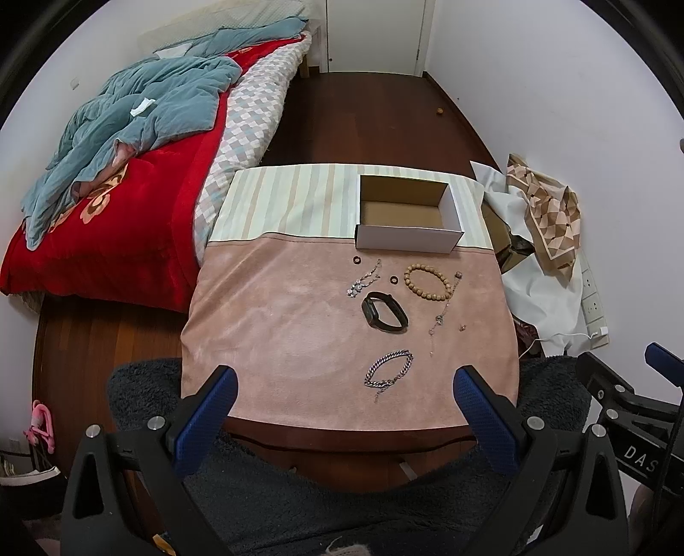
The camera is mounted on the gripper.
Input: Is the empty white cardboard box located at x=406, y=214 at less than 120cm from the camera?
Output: yes
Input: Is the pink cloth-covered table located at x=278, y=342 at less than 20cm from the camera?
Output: no
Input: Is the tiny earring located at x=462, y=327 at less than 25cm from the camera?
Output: no
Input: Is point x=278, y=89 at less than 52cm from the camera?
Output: no
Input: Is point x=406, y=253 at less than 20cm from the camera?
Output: no
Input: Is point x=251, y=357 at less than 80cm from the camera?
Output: yes
